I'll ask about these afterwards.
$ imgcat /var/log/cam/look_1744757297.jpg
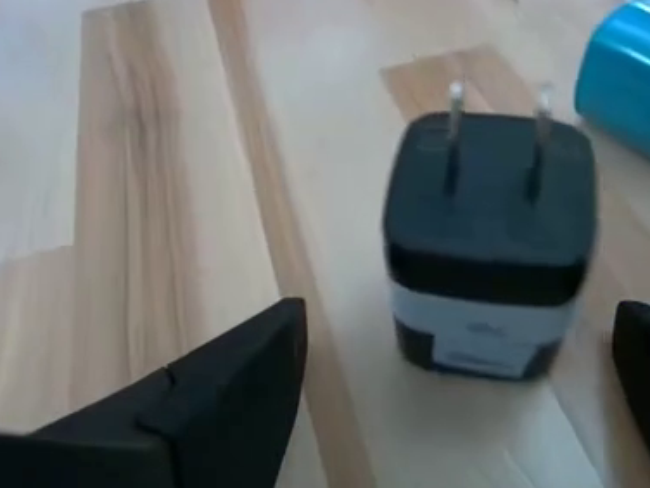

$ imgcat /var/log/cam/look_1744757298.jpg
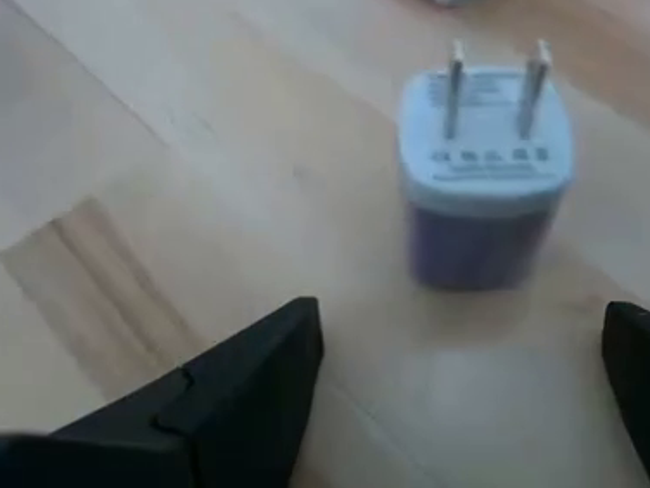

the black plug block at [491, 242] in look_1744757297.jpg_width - 2.9 centimeters.
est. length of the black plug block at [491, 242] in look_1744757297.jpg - 4.5 centimeters.
